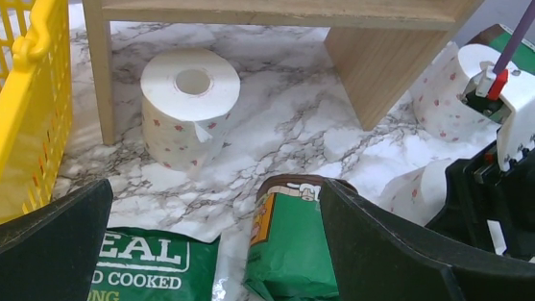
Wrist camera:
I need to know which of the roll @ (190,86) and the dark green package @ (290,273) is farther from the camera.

It's the roll.

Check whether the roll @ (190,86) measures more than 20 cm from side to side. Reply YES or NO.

NO

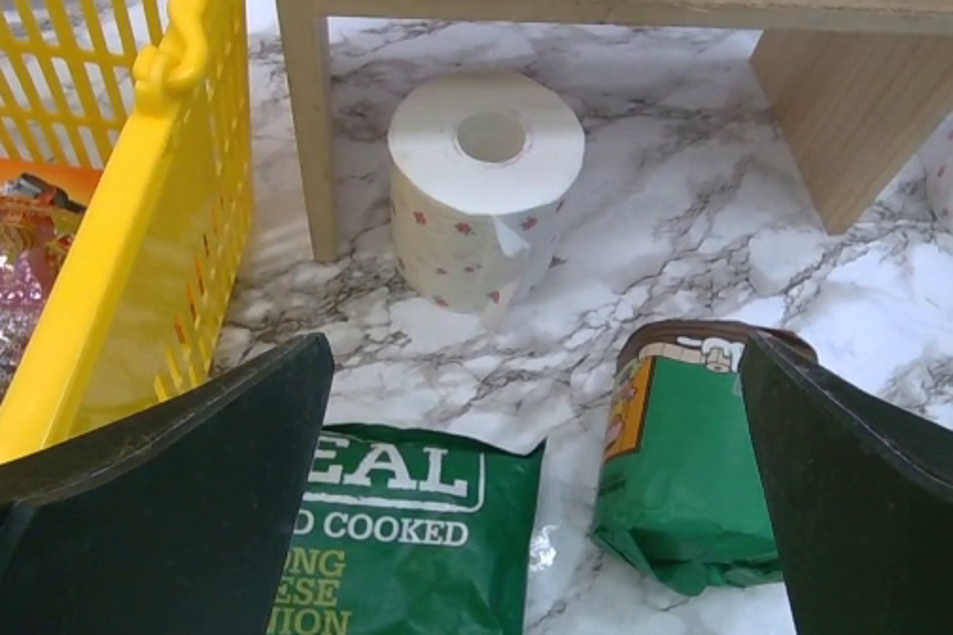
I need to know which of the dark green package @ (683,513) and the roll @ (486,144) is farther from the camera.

It's the roll.

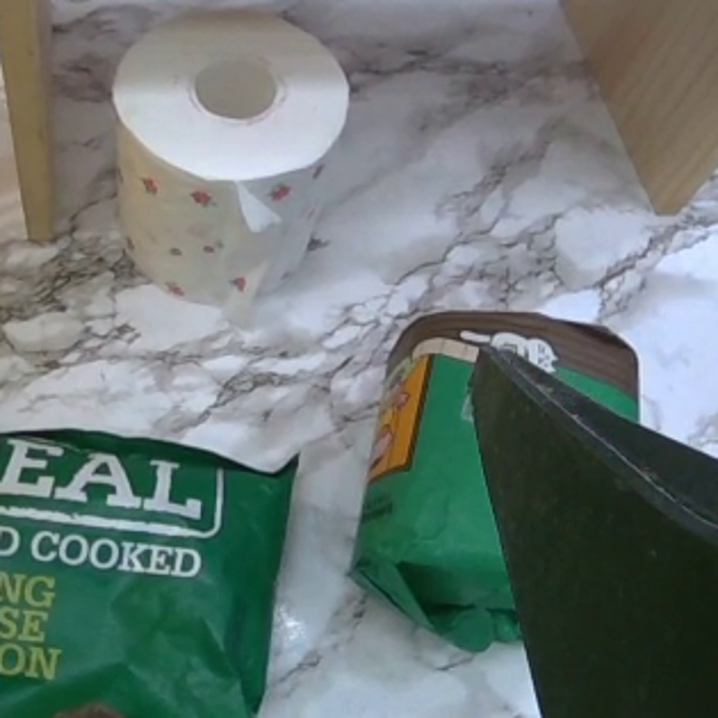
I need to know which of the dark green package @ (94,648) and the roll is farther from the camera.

It's the roll.

